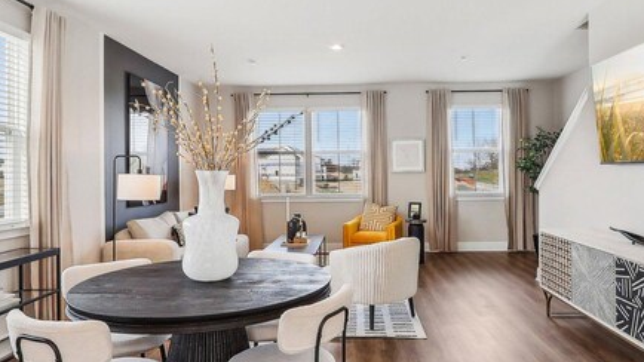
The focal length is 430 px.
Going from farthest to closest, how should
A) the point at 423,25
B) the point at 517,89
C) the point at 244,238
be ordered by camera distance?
the point at 517,89
the point at 244,238
the point at 423,25

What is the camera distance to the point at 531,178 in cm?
676

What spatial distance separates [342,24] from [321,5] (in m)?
0.52

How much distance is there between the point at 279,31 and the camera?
448 centimetres

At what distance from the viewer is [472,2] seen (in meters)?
3.68

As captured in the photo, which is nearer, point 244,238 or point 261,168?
point 244,238

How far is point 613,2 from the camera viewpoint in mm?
3492

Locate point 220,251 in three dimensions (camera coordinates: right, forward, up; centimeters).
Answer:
(-47, 208, -33)

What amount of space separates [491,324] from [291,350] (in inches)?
105

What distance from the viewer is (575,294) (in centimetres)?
328

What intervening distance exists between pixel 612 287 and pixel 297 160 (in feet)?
17.1

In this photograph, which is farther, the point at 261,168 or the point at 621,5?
the point at 261,168

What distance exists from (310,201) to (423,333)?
13.2 ft

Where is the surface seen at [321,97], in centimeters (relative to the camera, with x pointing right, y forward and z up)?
(0, 722, 140)

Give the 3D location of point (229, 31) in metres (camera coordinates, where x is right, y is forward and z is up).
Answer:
(-0.94, 4.49, 1.53)

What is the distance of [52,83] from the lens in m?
3.59

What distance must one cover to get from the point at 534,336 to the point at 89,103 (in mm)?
4537

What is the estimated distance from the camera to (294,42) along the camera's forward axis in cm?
483

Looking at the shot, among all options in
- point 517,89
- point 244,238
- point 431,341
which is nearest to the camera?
point 431,341

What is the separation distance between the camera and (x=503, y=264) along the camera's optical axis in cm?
596

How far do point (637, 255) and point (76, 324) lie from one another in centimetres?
297

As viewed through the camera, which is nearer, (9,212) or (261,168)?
(9,212)

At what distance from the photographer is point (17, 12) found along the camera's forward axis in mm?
3463
